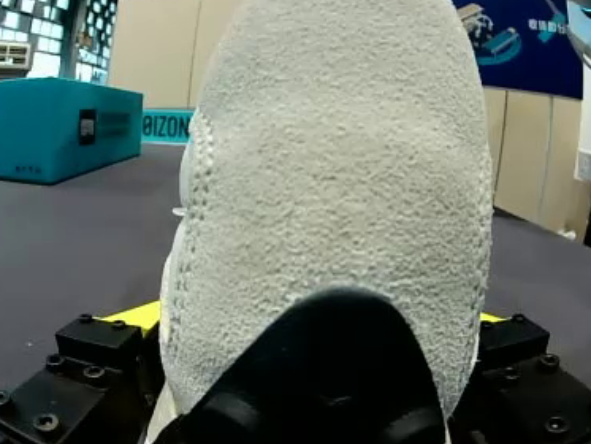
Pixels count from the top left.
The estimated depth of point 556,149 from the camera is 204.9 centimeters.
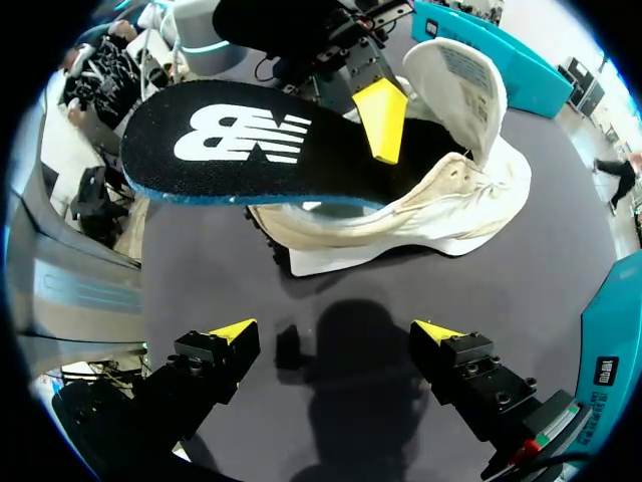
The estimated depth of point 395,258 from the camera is 19.1 centimeters.
